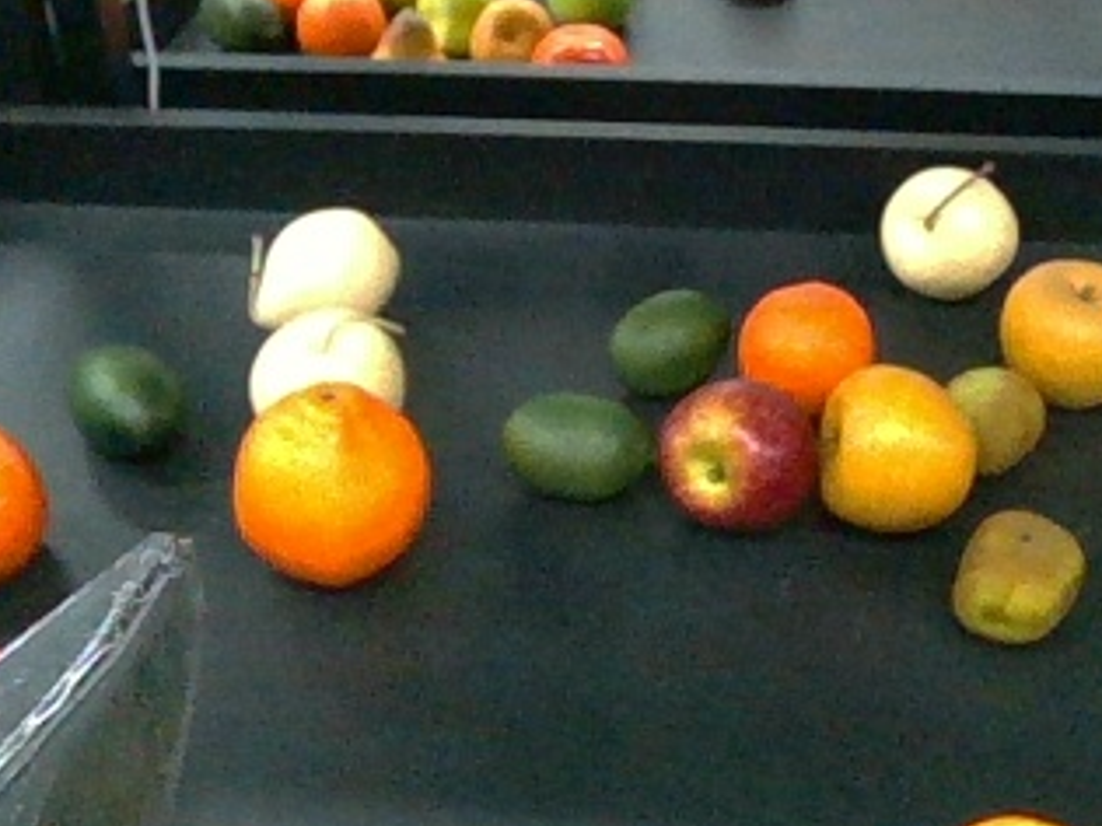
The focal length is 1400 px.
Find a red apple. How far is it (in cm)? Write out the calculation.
Position in the image: (739, 463)
Opposite edges: (659, 455), (816, 455)
Apparent size = 816 − 659 = 157 px
True size ≈ 8.1 cm
Distance from the camera = focal length × true size / apparent size = 1400 × 8.1 / 157 = 72.2 cm
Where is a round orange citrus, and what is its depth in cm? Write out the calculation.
Position in the image: (337, 474)
Opposite edges: (332, 383), (332, 586)
Apparent size = 586 − 383 = 203 px
True size ≈ 9.9 cm
Distance from the camera = focal length × true size / apparent size = 1400 × 9.9 / 203 = 68.3 cm
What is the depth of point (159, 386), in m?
0.77
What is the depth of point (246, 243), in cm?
99.5
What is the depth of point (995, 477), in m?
0.78
